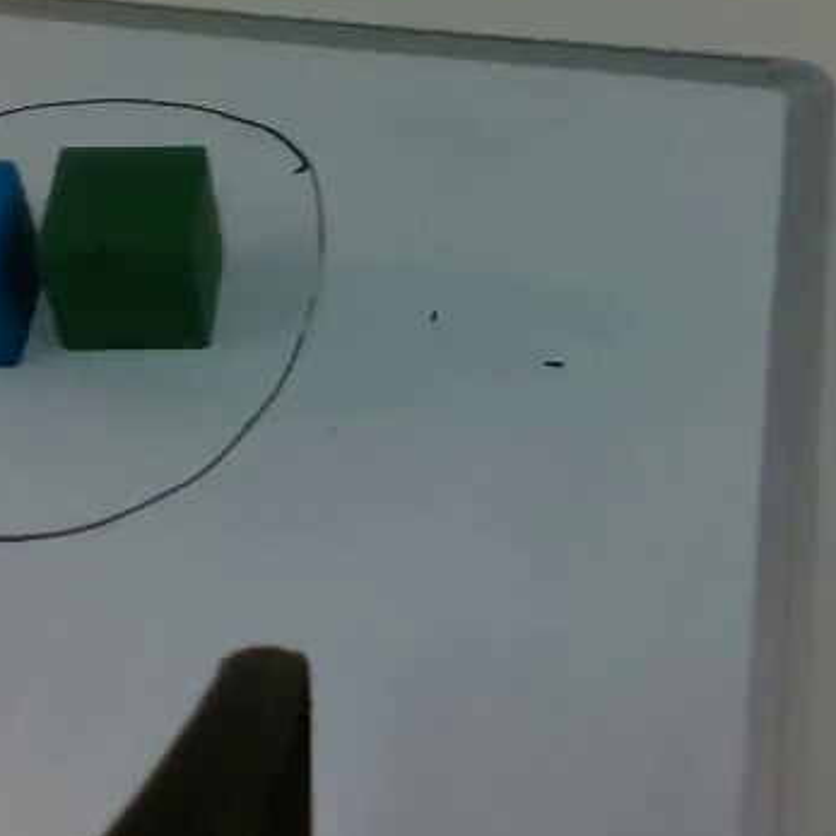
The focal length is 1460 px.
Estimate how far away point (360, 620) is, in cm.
42.7
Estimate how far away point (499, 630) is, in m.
0.42
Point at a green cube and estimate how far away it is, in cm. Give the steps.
Location: (131, 225)
Edge pixels: (130, 148), (130, 348)
Size in the image = 348 - 148 = 200 px
True size ≈ 6.7 cm
Distance = focal length × true size / size in the image = 1460 × 6.7 / 200 = 48.9 cm
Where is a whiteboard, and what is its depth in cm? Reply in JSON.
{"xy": [516, 497], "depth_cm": 45.3}
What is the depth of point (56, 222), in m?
0.47
